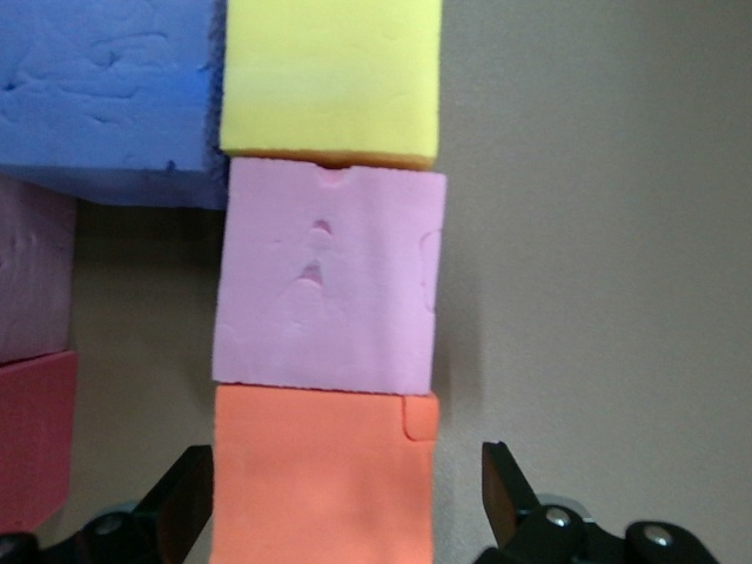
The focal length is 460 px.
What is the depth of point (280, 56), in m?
0.123
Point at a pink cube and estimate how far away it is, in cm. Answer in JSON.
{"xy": [327, 281], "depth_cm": 12.4}
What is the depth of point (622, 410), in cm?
18.8
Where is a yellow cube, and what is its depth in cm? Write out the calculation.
Pixel: (331, 76)
Opposite edges: (223, 80), (438, 85)
Size in the image = sqrt((438 - 223)^2 + (85 - 80)^2) = 215 px
Real size ≈ 5.9 cm
Distance = focal length * real size / size in the image = 460 * 5.9 / 215 = 12.6 cm
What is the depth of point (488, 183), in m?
0.187
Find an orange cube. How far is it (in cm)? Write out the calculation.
Pixel: (323, 476)
Opposite edges: (214, 473), (431, 481)
Size in the image = sqrt((431 - 214)^2 + (481 - 473)^2) = 217 px
Real size ≈ 5.9 cm
Distance = focal length * real size / size in the image = 460 * 5.9 / 217 = 12.5 cm
